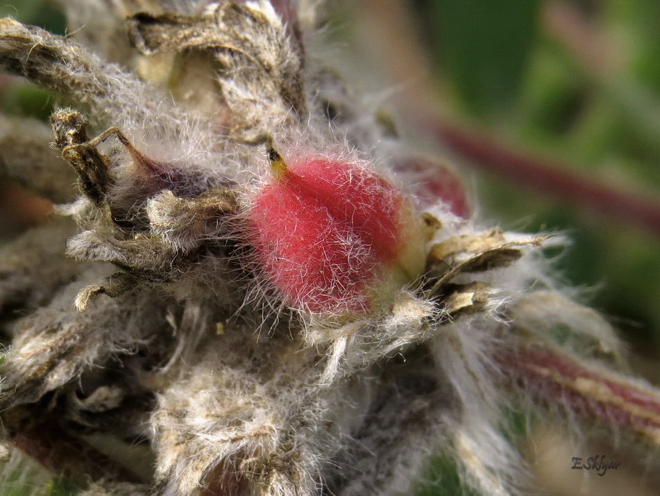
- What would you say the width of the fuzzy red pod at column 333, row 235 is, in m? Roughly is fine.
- 0.01 m
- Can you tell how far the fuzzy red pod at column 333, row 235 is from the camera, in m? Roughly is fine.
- 0.07 m
